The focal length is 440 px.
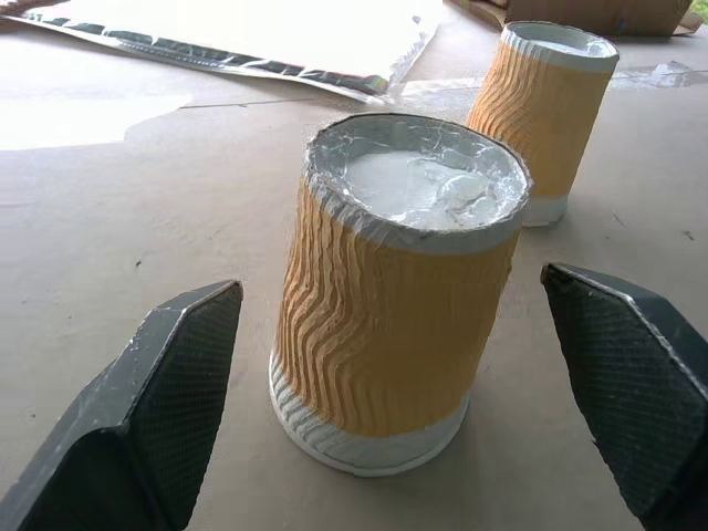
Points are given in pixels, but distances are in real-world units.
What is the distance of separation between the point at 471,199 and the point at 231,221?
13.2 centimetres

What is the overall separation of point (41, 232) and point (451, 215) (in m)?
0.172

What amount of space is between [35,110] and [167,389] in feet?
0.879

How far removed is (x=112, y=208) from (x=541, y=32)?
0.702ft

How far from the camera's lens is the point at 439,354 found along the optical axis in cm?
10.2

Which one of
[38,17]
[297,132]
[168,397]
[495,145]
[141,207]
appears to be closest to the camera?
[168,397]

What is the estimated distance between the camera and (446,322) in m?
0.097

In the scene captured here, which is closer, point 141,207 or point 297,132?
point 141,207

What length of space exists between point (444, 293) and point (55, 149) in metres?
0.229

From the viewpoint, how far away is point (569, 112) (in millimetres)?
192

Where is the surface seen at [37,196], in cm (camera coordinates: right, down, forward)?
(-14.4, -3.3, 19.5)

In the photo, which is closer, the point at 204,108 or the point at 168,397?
the point at 168,397

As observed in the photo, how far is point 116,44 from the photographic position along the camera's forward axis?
332 mm

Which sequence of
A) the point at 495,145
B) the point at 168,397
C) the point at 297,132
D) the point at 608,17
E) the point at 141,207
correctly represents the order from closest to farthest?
the point at 168,397
the point at 495,145
the point at 141,207
the point at 297,132
the point at 608,17

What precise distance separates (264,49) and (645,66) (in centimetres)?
40.9

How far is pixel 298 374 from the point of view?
4.53 inches

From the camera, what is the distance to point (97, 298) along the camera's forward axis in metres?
0.155

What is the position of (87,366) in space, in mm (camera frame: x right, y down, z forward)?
(-82, 30, 134)

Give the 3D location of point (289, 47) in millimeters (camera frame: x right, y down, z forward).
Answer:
(-52, -176, 346)

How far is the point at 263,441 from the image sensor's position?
0.124 metres

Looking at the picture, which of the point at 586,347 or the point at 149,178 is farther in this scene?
the point at 149,178

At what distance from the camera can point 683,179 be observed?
11.40 inches

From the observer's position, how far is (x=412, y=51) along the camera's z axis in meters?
0.392
